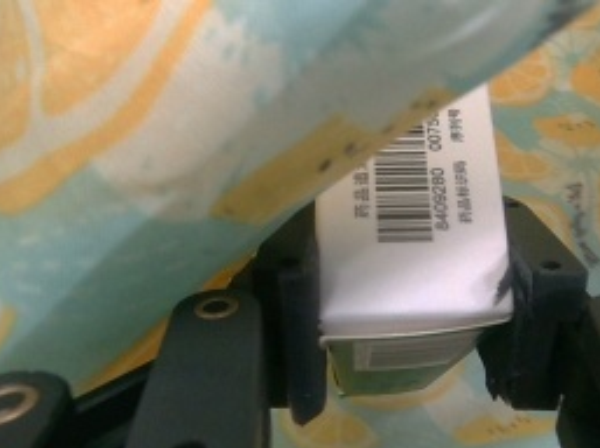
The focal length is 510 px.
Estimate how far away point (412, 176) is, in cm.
9.3
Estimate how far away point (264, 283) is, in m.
0.082
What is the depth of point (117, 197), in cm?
7.2
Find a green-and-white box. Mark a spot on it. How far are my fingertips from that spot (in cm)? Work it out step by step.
Where the fingertips would meet: pixel (384, 258), depth ≈ 10.8 cm
Green-and-white box: pixel (412, 227), depth ≈ 8.8 cm
Forward = object depth − fingertip depth = 8.8 − 10.8 = -2.0 cm
Right of the fingertips ≈ 0.4 cm
Down from the fingertips ≈ -0.5 cm
Straight-line distance = √(forward² + right² + down²) = √((-2.0)² + 0.4² + (-0.5)²) = 2.1 cm
